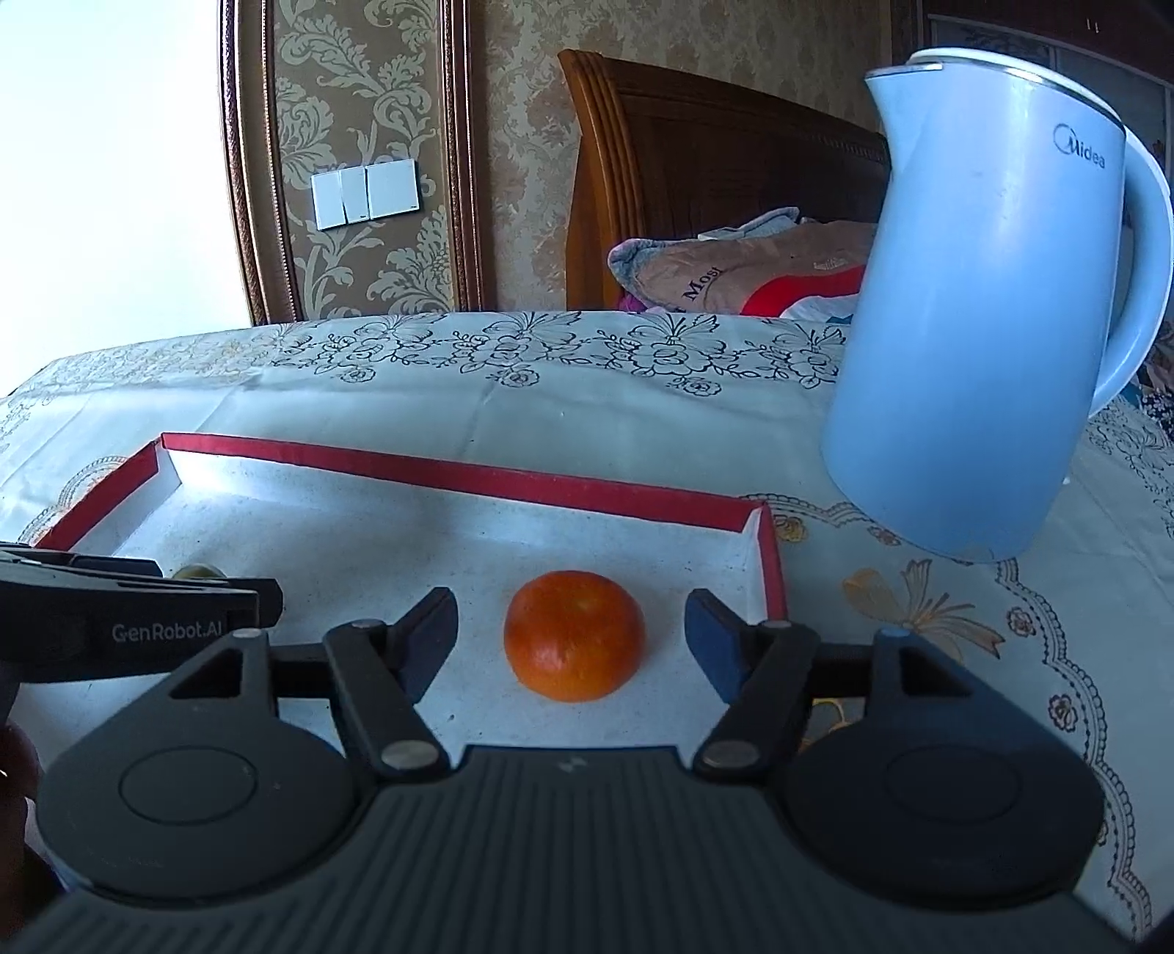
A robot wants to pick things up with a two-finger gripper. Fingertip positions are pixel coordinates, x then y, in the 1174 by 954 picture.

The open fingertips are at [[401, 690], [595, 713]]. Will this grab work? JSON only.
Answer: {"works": false, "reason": "finger_hits_object"}

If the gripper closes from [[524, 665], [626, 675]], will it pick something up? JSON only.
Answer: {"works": false, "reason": "too_narrow"}

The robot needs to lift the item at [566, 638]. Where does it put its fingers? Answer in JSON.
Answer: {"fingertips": [[490, 703], [662, 633]]}

